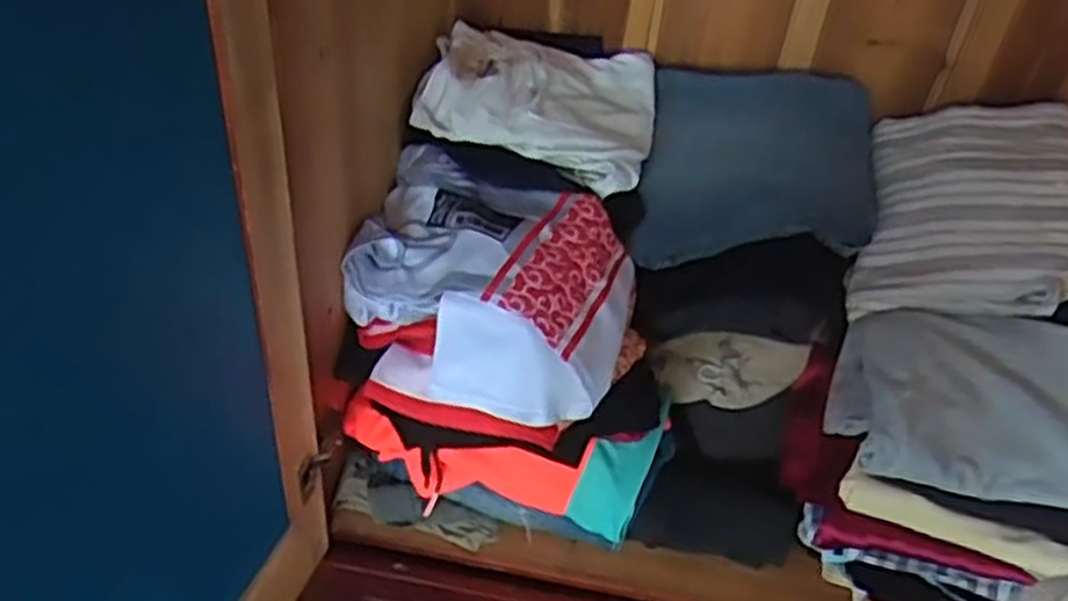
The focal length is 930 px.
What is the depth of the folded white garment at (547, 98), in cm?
101.8
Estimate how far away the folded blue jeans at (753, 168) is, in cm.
102.9
